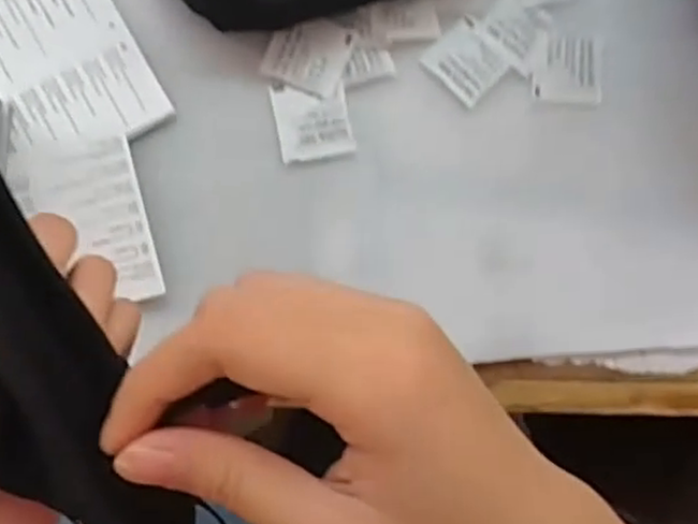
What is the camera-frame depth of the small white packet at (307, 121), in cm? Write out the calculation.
Edges: (275, 126), (352, 126)
Real span across the line of sight ≈ 4.1 cm
Span in the image = 352 − 275 = 77 px
Focal length ≈ 760 px
Distance = focal length × real span ÷ span in the image = 760 × 4.1 ÷ 77 = 40.5 cm
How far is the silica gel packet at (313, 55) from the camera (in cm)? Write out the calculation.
Edges: (268, 43), (346, 65)
Real span across the line of sight ≈ 4.4 cm
Span in the image = √((346 − 268)² + (65 − 43)²) = 81 px
Distance = focal length × real span ÷ span in the image = 760 × 4.4 ÷ 81 = 41.3 cm
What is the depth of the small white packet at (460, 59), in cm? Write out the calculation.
Edges: (441, 36), (493, 88)
Real span across the line of sight ≈ 4.1 cm
Span in the image = √((493 − 441)² + (88 − 36)²) = 74 px
Distance = focal length × real span ÷ span in the image = 760 × 4.1 ÷ 74 = 42.1 cm
